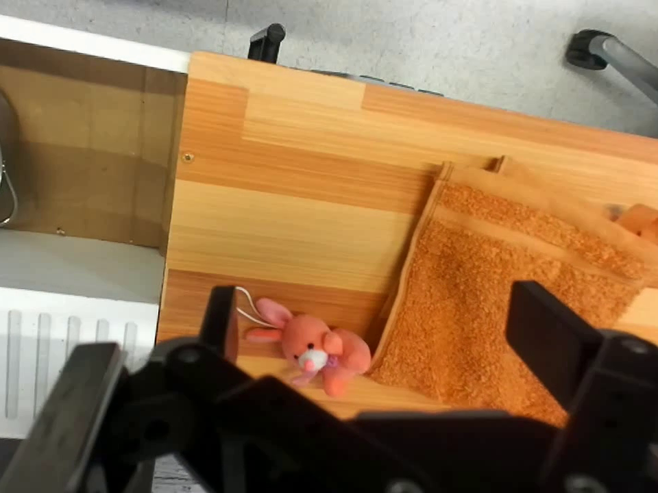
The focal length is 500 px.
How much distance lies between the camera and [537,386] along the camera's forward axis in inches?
14.03

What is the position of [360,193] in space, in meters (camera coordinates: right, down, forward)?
(0.020, -0.034, 0.326)

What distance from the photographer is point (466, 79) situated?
3.056ft

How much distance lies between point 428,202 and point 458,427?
249mm

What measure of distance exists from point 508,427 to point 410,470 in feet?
0.09

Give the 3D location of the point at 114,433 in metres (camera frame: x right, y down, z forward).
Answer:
(-0.041, 0.036, 0.093)

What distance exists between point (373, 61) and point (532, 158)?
60.8cm

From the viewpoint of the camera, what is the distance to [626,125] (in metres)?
1.03

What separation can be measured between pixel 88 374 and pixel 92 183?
33.2 centimetres

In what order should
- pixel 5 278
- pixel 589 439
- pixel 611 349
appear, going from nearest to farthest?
pixel 589 439, pixel 611 349, pixel 5 278

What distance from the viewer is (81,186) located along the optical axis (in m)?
0.39

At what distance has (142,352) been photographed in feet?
1.10

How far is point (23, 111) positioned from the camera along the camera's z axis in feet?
1.17

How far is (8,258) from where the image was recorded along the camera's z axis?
343 millimetres

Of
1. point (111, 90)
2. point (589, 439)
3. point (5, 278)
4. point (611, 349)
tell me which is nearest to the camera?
point (589, 439)

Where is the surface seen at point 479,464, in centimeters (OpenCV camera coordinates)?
(2.4, 3.5, 8.3)

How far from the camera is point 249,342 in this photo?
350mm

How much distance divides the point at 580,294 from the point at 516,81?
0.70 m

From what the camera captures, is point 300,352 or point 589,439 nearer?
point 589,439

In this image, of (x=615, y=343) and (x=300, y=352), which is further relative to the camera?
(x=300, y=352)

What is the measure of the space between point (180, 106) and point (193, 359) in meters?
0.30

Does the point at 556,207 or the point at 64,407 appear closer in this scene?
the point at 64,407

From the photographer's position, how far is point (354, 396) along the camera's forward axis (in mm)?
362
